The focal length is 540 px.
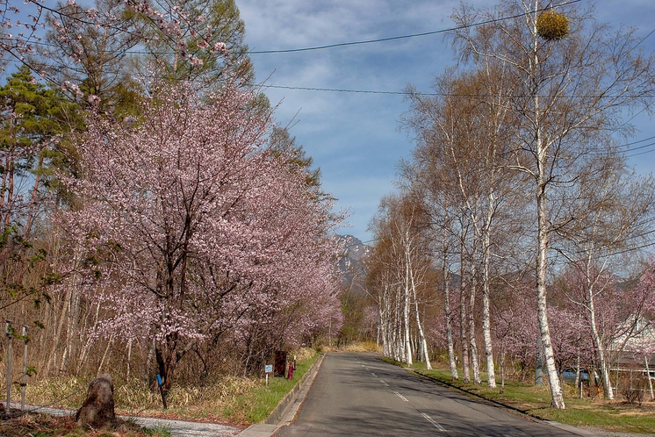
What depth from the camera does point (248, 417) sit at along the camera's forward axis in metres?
10.9

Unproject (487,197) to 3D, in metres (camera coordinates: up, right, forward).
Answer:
(0.85, 6.64, 22.27)

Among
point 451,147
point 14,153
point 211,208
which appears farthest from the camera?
point 451,147

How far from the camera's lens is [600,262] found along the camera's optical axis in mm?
28203

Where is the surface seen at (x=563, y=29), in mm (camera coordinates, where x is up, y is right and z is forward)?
(5482, 6831, 15578)

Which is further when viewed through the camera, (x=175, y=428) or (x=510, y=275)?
(x=510, y=275)

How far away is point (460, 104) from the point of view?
23875mm

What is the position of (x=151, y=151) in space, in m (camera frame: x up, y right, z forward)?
(1.41, -3.70, 11.30)

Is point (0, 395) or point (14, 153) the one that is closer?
point (14, 153)

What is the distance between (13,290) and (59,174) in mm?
7137

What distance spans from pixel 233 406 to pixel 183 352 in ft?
5.28

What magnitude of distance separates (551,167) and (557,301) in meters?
20.0

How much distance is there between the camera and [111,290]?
12883 millimetres

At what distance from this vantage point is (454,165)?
22.1m

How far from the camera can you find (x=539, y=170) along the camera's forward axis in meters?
17.0

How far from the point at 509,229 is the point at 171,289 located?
1730 cm

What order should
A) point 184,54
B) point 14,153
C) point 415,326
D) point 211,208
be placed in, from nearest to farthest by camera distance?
point 184,54, point 14,153, point 211,208, point 415,326

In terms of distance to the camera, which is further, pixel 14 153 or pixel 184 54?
pixel 14 153

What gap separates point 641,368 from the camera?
4284 centimetres

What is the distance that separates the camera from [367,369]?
33.3 m

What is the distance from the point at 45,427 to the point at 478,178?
17.3 meters

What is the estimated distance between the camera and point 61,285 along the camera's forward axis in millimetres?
11406

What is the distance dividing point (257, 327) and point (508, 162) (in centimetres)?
1189
